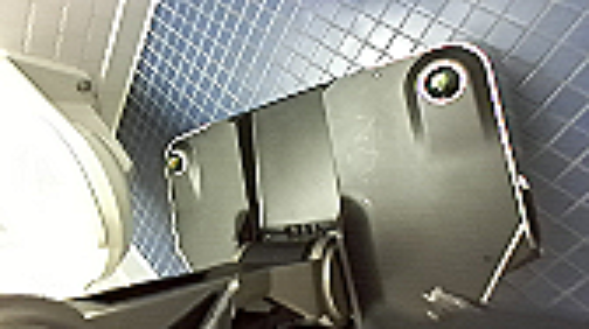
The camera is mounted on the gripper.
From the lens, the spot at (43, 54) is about 0.93 meters away.
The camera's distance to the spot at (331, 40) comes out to 0.76 meters.
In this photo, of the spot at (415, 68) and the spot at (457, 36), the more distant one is the spot at (457, 36).
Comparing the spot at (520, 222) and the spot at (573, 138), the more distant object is the spot at (573, 138).
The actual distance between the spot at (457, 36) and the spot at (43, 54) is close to 1.14 meters.
